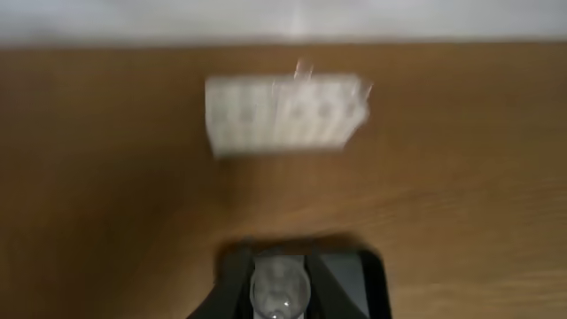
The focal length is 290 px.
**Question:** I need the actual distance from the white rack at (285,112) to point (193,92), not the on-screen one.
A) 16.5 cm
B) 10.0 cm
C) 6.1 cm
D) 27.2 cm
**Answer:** A) 16.5 cm

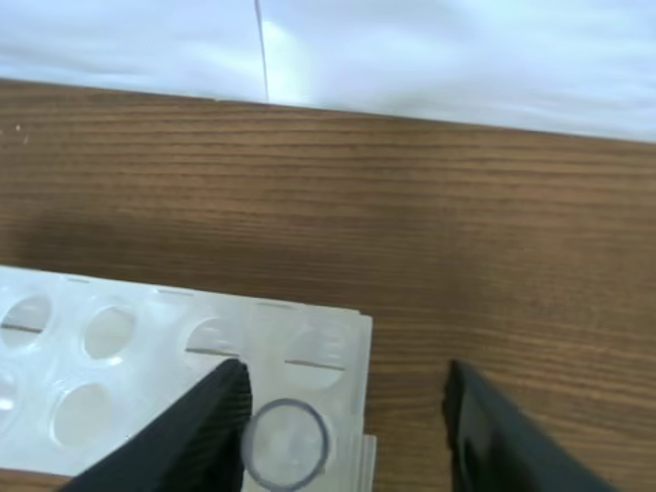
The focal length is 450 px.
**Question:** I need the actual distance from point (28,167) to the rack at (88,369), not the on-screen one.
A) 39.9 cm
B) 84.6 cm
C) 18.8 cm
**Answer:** C) 18.8 cm

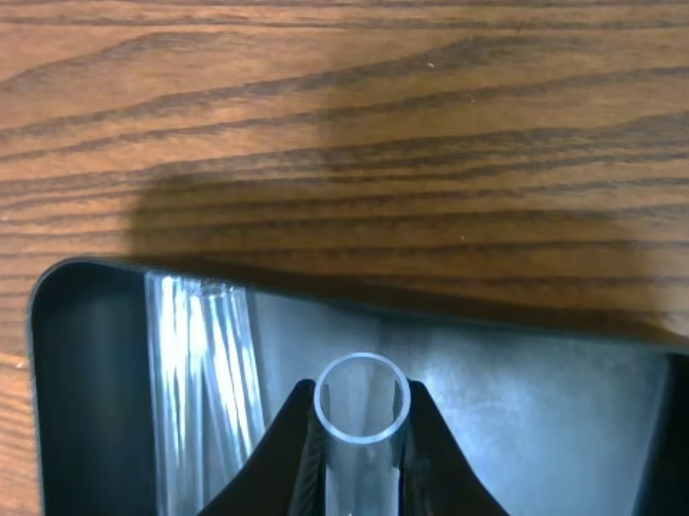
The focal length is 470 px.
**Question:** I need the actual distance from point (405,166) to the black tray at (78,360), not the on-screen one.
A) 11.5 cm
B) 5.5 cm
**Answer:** A) 11.5 cm

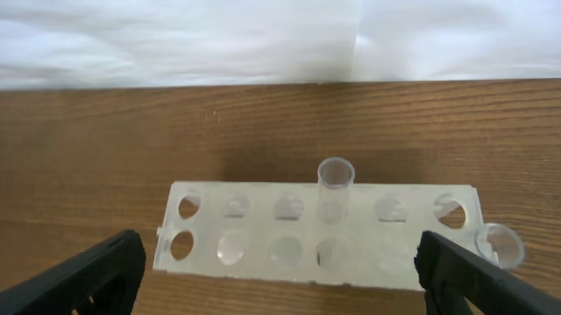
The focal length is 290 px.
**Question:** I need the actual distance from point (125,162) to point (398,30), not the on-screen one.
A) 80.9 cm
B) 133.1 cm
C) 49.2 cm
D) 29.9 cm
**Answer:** D) 29.9 cm

